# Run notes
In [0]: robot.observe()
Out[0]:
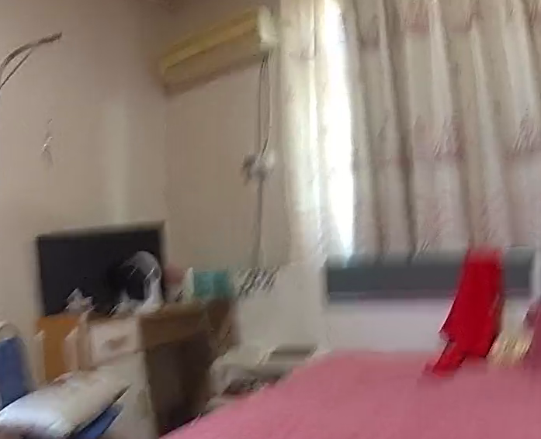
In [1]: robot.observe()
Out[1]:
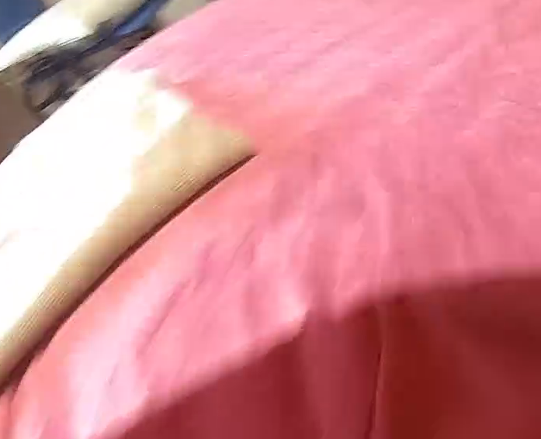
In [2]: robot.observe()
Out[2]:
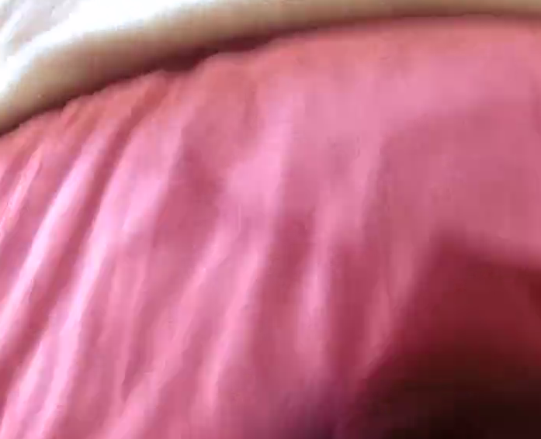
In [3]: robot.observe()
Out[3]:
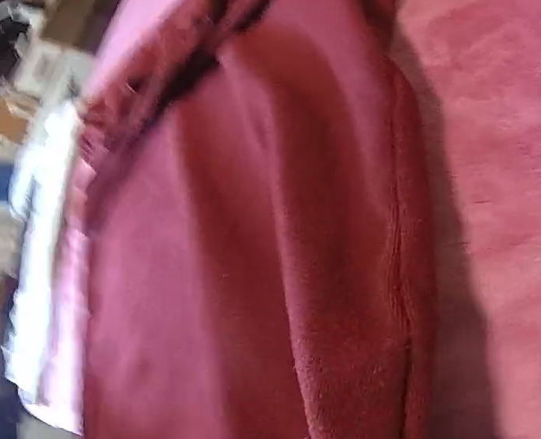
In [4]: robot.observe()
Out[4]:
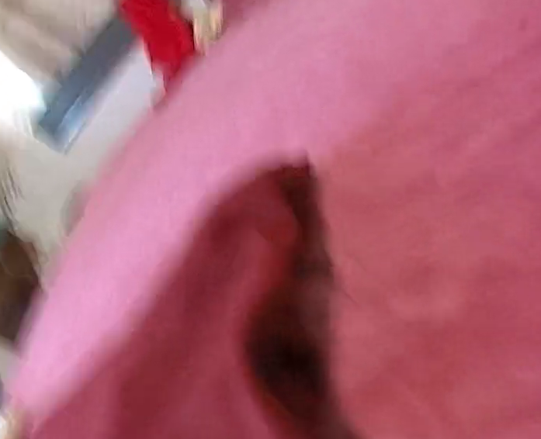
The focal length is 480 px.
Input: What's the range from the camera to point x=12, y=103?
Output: About 200 cm
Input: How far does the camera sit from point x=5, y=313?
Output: About 214 cm
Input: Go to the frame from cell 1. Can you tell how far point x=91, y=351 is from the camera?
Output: About 21 cm
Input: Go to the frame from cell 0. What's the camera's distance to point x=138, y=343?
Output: About 187 cm
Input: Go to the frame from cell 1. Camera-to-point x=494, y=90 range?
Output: About 27 cm
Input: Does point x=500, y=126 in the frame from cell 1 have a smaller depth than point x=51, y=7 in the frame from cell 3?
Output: Yes
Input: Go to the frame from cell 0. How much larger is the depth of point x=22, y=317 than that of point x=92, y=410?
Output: About 48 cm
